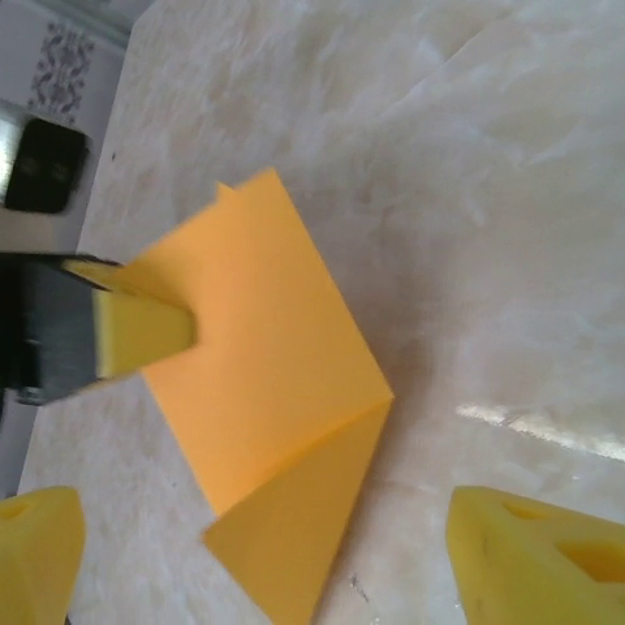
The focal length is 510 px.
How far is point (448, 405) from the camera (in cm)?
20.2
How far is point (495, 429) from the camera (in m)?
0.18
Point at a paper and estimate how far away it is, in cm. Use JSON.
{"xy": [276, 404], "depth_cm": 19.0}
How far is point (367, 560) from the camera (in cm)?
21.6
